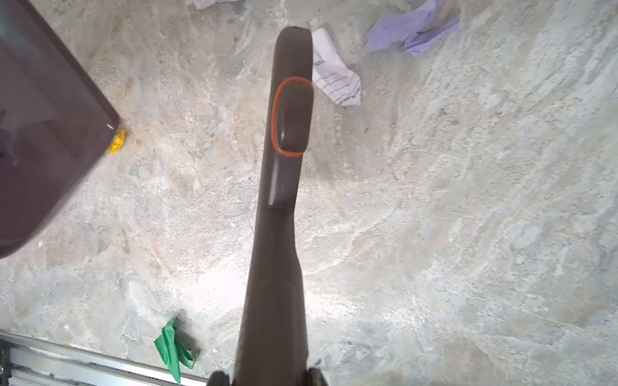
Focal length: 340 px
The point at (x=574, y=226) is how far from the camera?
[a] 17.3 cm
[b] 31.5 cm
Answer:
[b] 31.5 cm
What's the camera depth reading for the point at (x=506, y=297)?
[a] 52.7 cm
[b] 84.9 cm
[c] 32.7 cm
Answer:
[c] 32.7 cm
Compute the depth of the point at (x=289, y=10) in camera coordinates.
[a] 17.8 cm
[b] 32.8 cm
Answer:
[b] 32.8 cm
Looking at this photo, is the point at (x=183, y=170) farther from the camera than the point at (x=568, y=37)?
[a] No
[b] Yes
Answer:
[b] Yes
